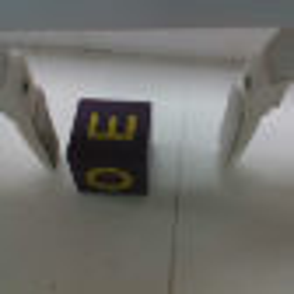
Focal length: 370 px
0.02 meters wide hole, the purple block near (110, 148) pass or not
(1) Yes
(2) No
2

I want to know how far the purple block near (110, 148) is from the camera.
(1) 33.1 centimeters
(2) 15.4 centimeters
2

